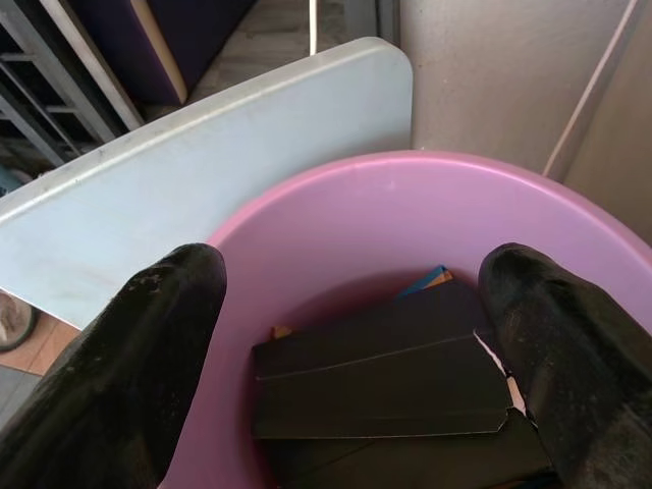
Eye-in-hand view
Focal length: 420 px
How far away from the viewer does the surface at column 108, row 272 sit? Report lengths in cm.
35.2
Between the surface at column 69, row 128 and the surface at column 160, row 357, what's closest to the camera?
surface at column 160, row 357
How far away does the surface at column 405, row 119 sit from the point where this was shot? Report lengths in cm.
38.3
Of the two, the surface at column 387, row 399 and the surface at column 541, row 398, which one is farther back?
surface at column 387, row 399
So how far is the surface at column 69, row 128 from the surface at column 405, row 119? Report lengths in cm.
105.4
Straight-line distance, the surface at column 541, row 398 to the surface at column 160, row 357? Report lengths in cm.
7.0
Estimate the distance from the camera to the surface at column 554, row 40. Report lengths in cm.
65.4
If I drew a straight line from the surface at column 108, row 272 to the surface at column 554, row 40, how long would it be? Report lengths in cm.
72.2
